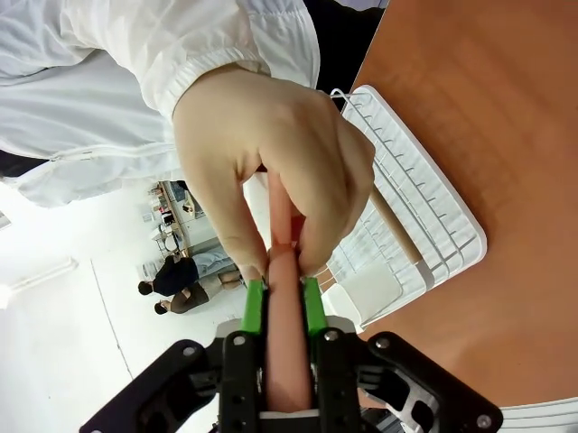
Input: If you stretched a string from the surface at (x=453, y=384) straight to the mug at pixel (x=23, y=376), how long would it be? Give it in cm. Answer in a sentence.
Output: I'd need a view that shows the mug, and this one doesn't.
Input: From the camera's viewpoint, is the pink handle at pixel (x=283, y=270) closer in than the surface at (x=305, y=376)?
Output: No
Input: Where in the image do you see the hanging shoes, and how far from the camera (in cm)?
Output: I can't see the hanging shoes here.
